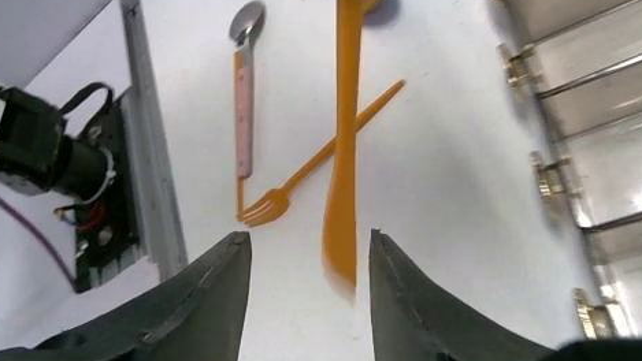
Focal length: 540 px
In the left-right direction, the orange utensil located at [271, 205] is displaced from the claw by 0.045m left.
